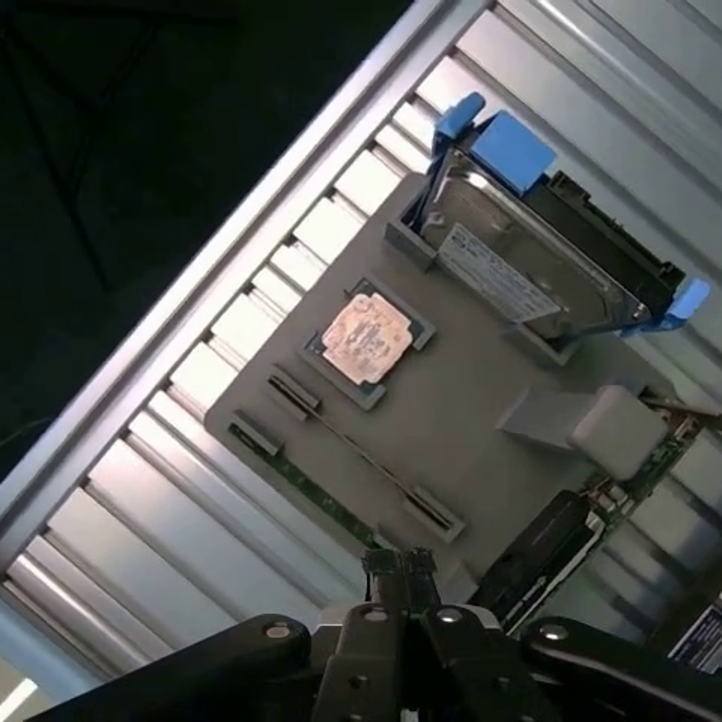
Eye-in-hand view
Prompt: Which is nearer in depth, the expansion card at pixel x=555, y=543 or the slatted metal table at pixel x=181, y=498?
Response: The expansion card

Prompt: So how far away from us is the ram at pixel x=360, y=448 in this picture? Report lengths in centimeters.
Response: 33.6 cm

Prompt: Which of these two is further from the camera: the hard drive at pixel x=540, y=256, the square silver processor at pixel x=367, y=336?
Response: The square silver processor

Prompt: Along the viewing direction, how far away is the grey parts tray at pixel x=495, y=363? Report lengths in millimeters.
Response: 364 mm

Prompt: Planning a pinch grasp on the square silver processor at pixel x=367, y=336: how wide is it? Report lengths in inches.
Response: 1.7 in

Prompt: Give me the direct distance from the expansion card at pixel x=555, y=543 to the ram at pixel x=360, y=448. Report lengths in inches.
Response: 4.5 in

